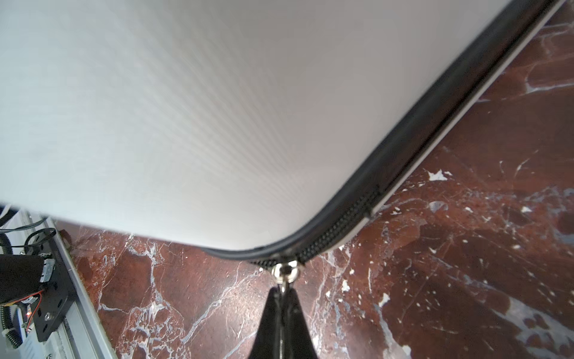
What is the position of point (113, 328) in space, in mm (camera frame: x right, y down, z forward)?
(-209, 173, 253)

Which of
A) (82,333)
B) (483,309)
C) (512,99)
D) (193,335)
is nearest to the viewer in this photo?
(483,309)

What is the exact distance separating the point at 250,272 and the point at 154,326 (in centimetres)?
13.5

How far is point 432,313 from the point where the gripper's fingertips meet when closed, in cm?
12.0

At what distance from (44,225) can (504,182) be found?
27.95 inches

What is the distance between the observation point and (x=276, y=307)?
7.7 cm

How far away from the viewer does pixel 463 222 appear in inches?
5.80

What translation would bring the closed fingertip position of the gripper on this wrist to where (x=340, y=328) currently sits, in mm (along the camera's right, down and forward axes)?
(48, 57, 63)

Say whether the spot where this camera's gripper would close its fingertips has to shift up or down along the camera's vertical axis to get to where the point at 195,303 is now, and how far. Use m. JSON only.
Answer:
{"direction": "down", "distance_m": 0.072}

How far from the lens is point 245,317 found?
0.190 metres

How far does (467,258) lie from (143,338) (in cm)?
32.1

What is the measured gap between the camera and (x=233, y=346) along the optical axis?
18.6cm

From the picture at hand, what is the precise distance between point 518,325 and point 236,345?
204mm

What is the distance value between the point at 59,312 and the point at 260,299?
326 millimetres

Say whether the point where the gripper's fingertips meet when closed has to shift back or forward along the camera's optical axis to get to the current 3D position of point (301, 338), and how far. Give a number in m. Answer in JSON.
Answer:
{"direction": "back", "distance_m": 0.031}

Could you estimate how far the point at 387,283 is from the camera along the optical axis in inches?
6.06

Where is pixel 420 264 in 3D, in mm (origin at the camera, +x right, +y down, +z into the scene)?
(105, 57, 150)

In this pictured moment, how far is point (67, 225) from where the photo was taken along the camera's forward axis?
1.249 ft

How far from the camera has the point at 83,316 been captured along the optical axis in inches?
11.14

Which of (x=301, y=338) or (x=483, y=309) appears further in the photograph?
(x=483, y=309)

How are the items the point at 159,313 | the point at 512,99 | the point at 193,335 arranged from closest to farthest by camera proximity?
1. the point at 512,99
2. the point at 193,335
3. the point at 159,313

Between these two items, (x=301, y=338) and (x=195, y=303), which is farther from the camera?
(x=195, y=303)

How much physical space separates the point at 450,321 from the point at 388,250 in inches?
2.06

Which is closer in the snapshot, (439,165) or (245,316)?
(439,165)

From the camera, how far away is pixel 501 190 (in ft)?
0.474

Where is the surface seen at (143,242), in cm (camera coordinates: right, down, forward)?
(-18.8, 7.9, 27.9)

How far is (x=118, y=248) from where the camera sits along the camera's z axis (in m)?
0.297
